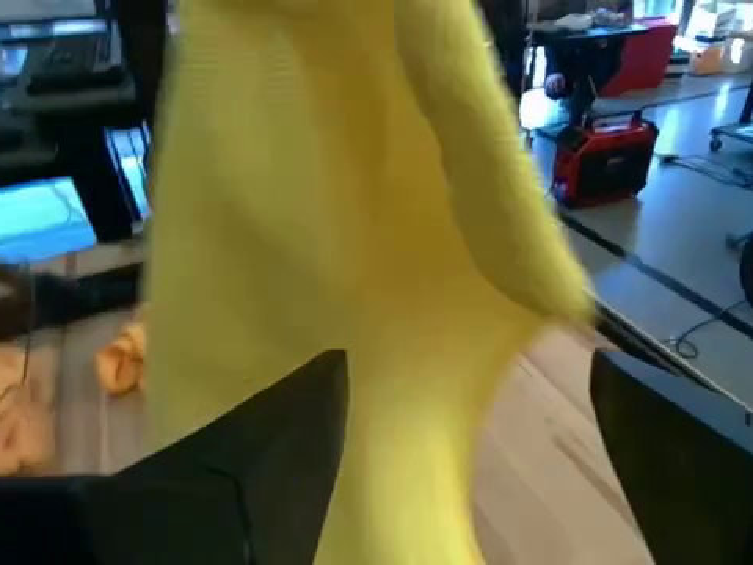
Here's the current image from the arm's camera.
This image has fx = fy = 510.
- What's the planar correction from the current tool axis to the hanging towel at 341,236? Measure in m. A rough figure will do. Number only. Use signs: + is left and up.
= 0.03, 0.02
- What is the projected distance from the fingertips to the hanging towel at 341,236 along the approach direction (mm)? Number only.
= 30
